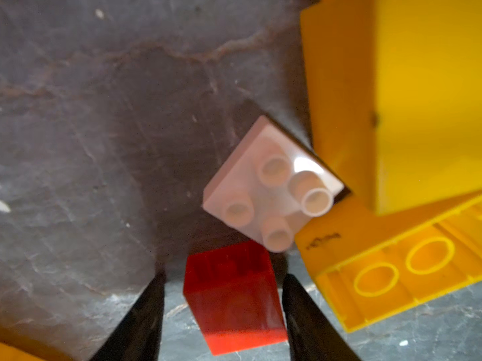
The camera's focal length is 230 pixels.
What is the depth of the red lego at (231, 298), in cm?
8.0
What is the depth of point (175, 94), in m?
0.07
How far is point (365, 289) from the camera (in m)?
0.07
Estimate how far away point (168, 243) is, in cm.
8.7
